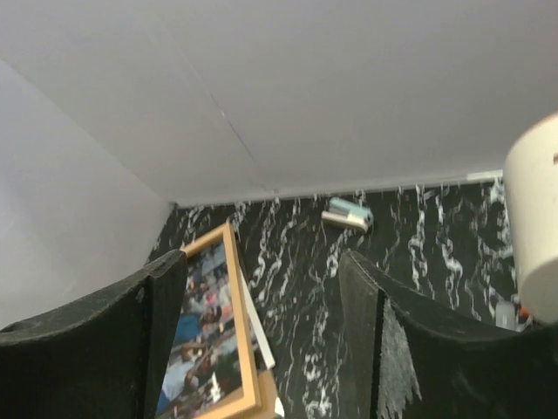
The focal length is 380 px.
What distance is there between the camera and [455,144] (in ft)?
2.191

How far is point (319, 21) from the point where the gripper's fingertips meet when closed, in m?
0.517

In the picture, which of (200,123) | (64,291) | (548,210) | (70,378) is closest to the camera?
(70,378)

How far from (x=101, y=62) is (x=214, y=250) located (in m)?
0.471

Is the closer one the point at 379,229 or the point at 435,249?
the point at 435,249

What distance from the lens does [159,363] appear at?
117 mm

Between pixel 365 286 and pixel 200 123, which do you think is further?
pixel 200 123

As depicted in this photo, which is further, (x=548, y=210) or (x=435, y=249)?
(x=435, y=249)

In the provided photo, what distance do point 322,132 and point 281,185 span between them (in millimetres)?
217

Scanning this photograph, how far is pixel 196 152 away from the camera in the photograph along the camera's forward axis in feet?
3.001

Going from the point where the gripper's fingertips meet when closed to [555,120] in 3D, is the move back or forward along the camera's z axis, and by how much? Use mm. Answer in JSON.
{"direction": "forward", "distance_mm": 256}

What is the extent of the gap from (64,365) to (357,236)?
2.322ft

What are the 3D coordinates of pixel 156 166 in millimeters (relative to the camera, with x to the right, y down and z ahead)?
(-328, -116, 1015)

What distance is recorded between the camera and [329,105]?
0.685 meters

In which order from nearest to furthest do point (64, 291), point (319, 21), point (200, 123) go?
1. point (319, 21)
2. point (200, 123)
3. point (64, 291)

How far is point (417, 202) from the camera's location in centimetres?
72.5

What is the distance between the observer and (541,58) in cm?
51.1

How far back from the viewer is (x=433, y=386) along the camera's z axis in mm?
61

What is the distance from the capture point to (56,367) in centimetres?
6.2

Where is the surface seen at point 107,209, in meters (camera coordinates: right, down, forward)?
(-0.453, -0.001, 1.000)

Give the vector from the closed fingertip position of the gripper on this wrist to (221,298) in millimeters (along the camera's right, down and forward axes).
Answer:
(-118, 172, 668)

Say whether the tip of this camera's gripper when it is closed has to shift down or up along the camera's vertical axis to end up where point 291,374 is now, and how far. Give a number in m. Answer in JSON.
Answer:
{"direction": "down", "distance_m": 0.262}

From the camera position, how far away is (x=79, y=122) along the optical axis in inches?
37.29

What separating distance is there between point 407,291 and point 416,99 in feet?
1.941

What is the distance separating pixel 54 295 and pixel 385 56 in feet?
2.812

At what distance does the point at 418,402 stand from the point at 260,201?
0.895 m

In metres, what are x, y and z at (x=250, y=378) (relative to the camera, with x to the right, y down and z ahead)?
(-0.049, 0.296, 0.658)
